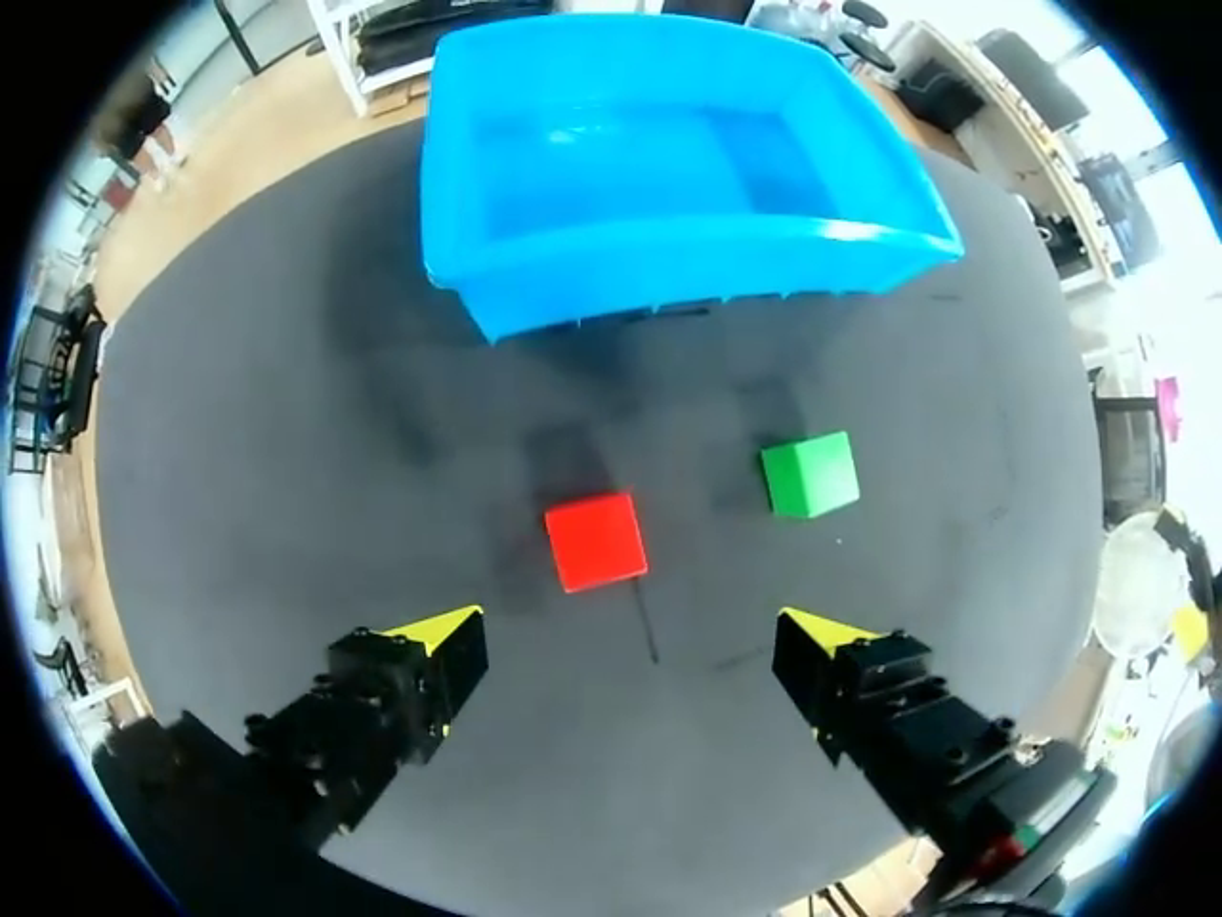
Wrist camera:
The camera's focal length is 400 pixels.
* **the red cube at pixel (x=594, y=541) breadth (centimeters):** 3.0
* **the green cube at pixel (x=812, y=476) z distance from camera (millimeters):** 145
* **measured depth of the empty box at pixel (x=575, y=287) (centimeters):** 12.5
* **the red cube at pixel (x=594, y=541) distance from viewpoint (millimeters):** 133
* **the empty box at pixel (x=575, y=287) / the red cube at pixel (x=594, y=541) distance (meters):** 0.086
